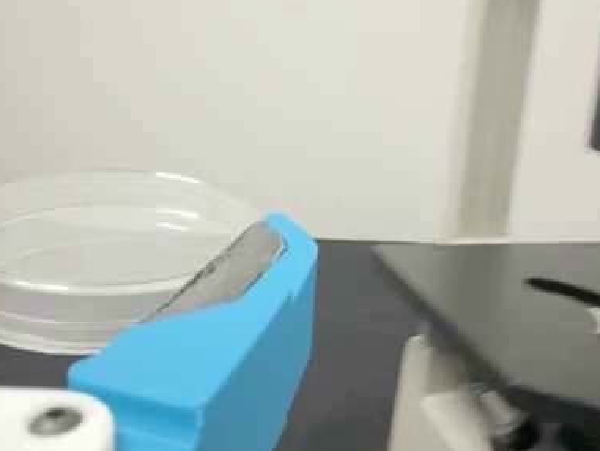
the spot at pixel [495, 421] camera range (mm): 337
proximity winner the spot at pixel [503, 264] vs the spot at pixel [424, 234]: spot at pixel [503, 264]
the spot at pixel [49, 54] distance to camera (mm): 954
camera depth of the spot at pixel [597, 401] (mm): 257
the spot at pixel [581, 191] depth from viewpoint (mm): 1002
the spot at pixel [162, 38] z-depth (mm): 945
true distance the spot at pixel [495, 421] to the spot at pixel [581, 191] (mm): 752
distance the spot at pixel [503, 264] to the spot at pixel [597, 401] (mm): 144
